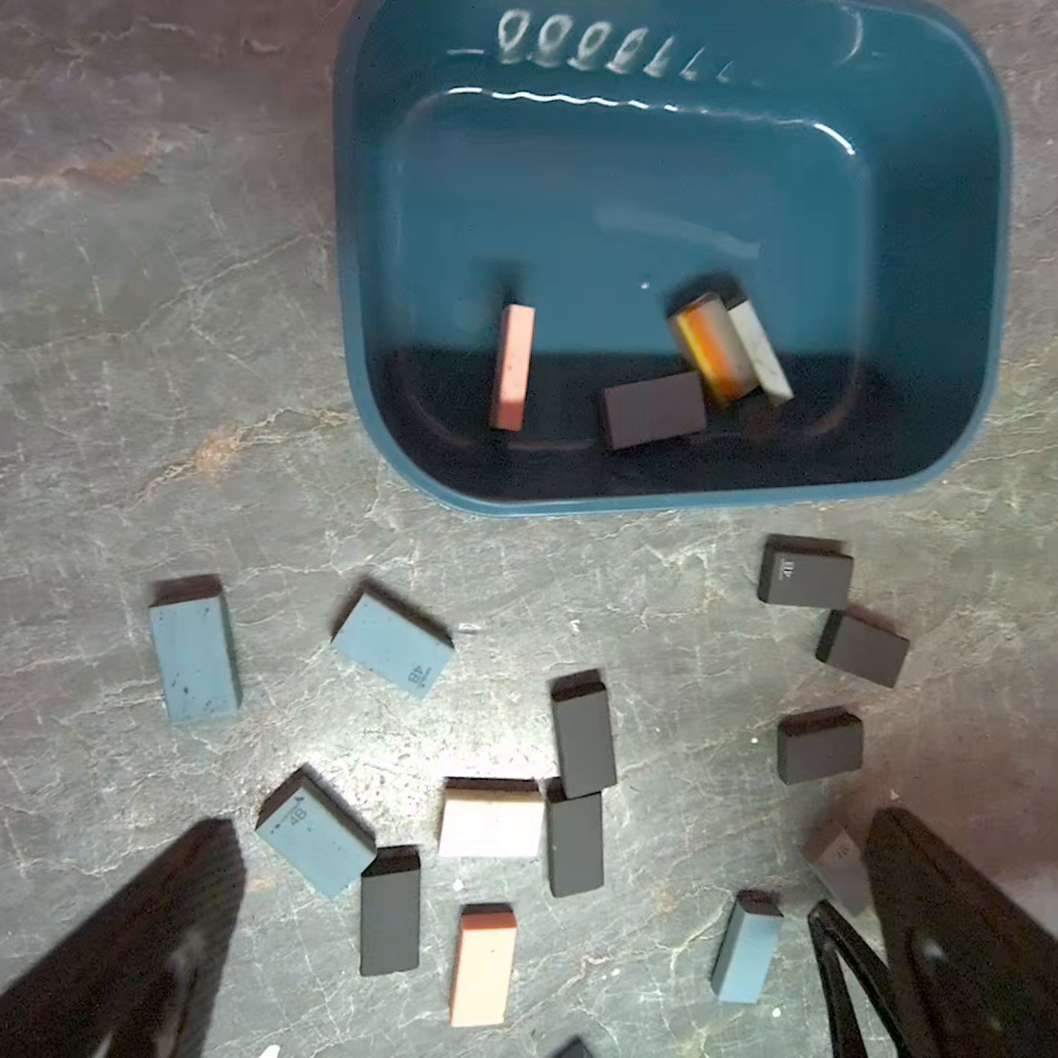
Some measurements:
<question>how long is the pale blue eraser seen at x=188, y=623 actually, not in the image
Give it in mm. Tell me briefly.</question>
<answer>Taking its longest dimension, the pale blue eraser seen at x=188, y=623 measures about 43 millimetres.</answer>
